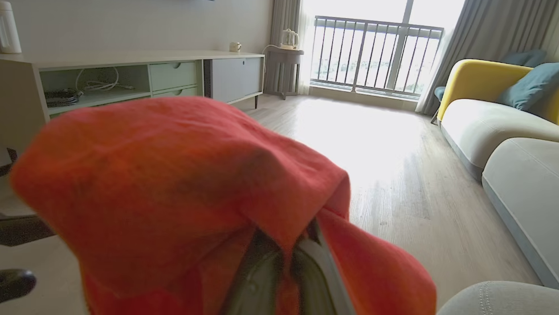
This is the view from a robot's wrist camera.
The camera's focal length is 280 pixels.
> How far is the point at (109,27) from me, looking through this camera? Answer in a sentence.
The camera sees the point at (109,27) at a depth of 1.62 meters.
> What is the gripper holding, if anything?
The gripper is holding a piece of red-orange cloth.
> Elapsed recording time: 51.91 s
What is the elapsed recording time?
51.91 s
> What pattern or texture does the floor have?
The floor has a light wood-grain look.
> Need depth of the low cabinet near (93,83) from the camera. Answer in a sentence.
In this image, the depth of the low cabinet near (93,83) is roughly 1.42 meters.
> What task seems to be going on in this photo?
A piece of fabric seems to be being picked up or carried through a living room.
> I'm trying to figure out if the point at (315,40) or the point at (475,225) is closer to the camera. Which? Answer in a sentence.
Of the point at (315,40) and the point at (475,225), the shallower in depth is the point at (475,225).
> I need to know: is the point at (429,190) nearer the camera than the point at (376,105) is? True or false?
True
